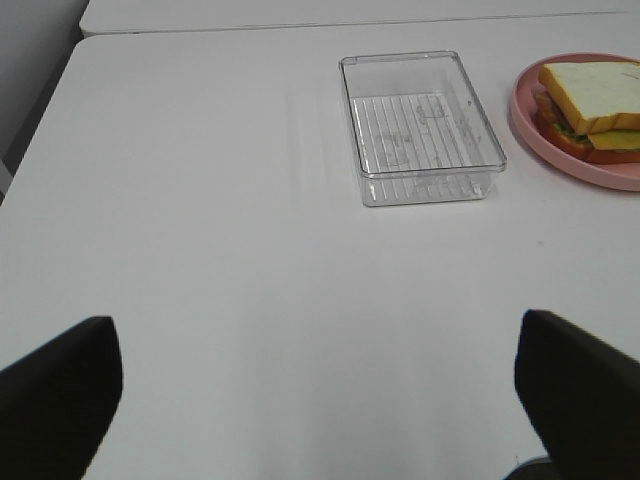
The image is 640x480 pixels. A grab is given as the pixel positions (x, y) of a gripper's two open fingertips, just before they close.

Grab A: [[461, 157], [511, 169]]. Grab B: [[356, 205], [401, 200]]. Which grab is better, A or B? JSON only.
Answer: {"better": "A", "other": "finger_hits_object"}

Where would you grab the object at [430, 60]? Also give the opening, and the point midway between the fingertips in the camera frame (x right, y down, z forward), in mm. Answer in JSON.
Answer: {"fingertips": [[449, 142], [504, 143]], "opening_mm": 55, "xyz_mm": [162, -77, 505]}

